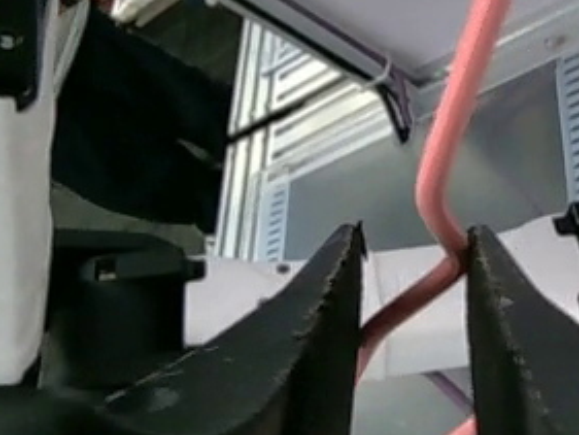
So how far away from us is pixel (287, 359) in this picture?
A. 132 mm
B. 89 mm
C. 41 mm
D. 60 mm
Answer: B
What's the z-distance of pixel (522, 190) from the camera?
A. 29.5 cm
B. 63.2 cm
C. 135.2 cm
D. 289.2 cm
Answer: B
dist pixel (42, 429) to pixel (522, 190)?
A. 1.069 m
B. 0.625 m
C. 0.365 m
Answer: B
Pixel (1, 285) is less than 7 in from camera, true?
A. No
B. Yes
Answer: A
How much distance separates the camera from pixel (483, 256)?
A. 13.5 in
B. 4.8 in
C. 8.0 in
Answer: B
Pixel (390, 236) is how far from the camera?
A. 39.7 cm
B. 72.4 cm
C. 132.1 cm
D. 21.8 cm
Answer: B
